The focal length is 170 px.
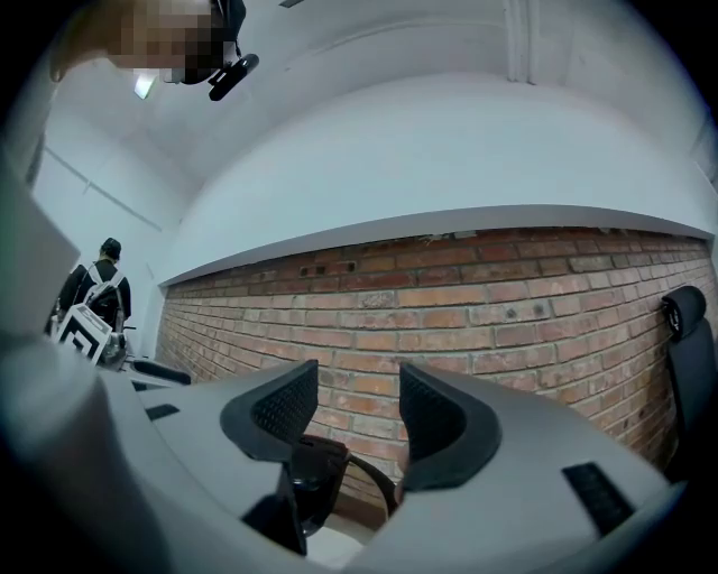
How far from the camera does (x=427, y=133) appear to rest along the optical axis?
0.472 m

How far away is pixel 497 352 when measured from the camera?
324 millimetres

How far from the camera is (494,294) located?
37.2cm

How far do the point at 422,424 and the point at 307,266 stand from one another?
0.610m

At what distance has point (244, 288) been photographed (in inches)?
28.68

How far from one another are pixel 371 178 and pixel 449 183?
223 mm

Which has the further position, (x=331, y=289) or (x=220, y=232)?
(x=220, y=232)

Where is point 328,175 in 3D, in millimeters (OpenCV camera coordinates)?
(-116, -387, 552)

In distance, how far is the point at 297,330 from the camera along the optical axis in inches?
21.08

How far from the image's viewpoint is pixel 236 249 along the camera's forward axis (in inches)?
24.15

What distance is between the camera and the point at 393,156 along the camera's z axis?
0.477m

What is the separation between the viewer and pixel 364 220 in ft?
1.378

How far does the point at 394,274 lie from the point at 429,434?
0.443m

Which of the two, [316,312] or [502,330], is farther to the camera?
[316,312]

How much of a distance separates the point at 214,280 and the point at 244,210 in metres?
0.514

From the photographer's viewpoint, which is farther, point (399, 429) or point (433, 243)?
point (433, 243)

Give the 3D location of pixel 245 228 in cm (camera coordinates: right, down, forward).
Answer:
(-50.2, -23.7, 64.2)

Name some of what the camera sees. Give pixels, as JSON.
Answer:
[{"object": "curved cord", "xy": [376, 477]}]
